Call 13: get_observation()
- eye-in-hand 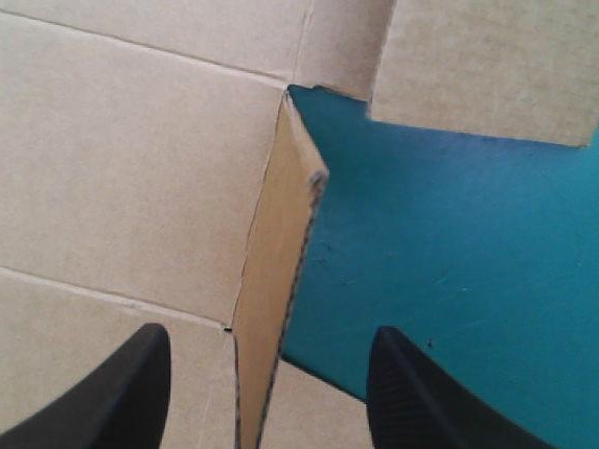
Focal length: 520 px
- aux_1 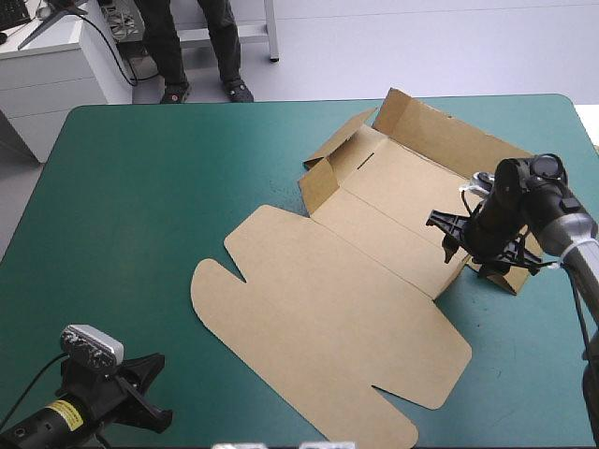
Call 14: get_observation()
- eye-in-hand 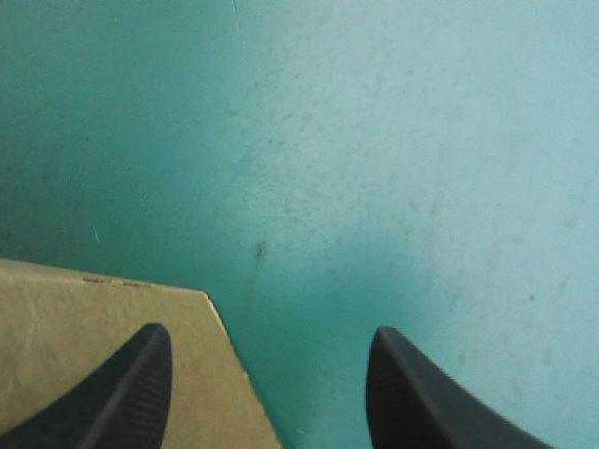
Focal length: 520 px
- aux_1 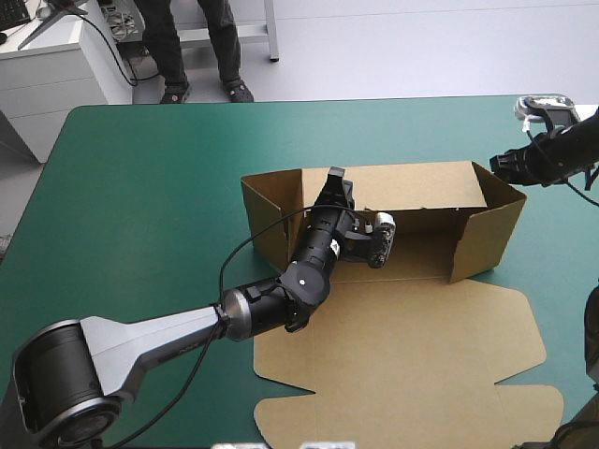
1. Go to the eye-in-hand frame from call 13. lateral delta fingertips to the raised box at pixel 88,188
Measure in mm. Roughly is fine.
69mm left
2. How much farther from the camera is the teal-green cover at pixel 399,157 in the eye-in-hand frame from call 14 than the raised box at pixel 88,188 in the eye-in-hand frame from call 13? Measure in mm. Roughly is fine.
62mm
